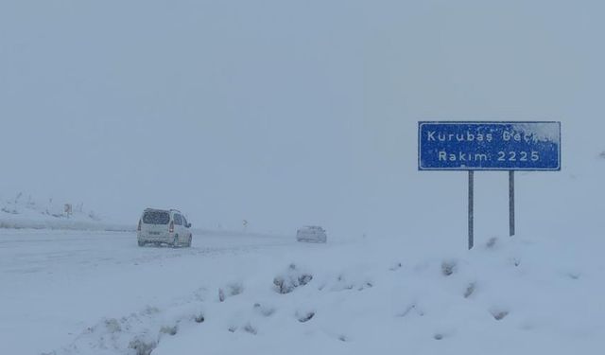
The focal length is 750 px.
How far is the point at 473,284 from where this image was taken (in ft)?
25.0

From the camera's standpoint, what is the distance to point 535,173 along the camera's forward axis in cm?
4006

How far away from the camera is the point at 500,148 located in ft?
43.6

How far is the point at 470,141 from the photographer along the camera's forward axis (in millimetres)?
13398

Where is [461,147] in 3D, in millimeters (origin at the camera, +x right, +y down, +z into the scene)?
(2839, -539, 13406)

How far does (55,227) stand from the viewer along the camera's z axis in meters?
39.8

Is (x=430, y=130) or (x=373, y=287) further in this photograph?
(x=430, y=130)

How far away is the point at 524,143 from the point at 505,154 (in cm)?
38

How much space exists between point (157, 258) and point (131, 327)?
547 inches

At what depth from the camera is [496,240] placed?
352 inches

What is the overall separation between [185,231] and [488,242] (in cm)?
2481

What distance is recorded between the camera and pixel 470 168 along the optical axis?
13.4 m

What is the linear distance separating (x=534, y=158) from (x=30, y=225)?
30609mm

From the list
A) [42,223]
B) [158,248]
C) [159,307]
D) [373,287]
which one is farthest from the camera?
[42,223]

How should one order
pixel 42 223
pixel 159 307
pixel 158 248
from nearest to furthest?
pixel 159 307, pixel 158 248, pixel 42 223

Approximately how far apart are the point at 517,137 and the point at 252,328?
290 inches

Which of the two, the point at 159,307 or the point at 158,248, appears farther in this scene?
the point at 158,248

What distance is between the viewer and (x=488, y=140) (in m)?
13.4

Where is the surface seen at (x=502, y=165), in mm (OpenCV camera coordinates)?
(3518, -216, 13234)

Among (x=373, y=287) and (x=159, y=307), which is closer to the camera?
(x=373, y=287)

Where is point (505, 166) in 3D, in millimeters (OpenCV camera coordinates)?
(3564, -199, 13219)

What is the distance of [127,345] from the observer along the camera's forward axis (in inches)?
331

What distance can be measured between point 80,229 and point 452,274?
36066mm
